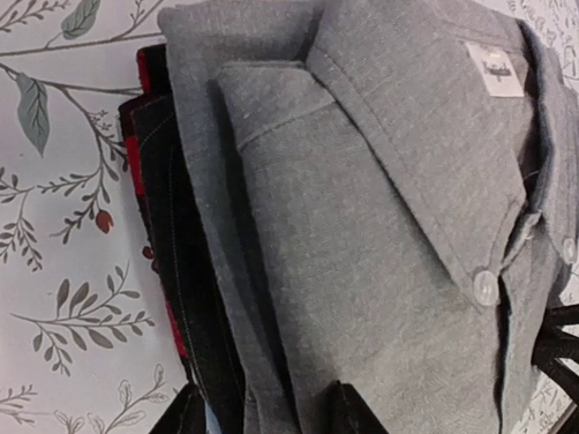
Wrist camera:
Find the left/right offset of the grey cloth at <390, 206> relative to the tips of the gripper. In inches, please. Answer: 1.3 inches right.
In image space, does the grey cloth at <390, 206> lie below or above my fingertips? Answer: Above.
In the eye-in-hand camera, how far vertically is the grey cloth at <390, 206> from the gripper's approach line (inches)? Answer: 1.6 inches up.
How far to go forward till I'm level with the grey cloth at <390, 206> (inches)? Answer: 1.2 inches.
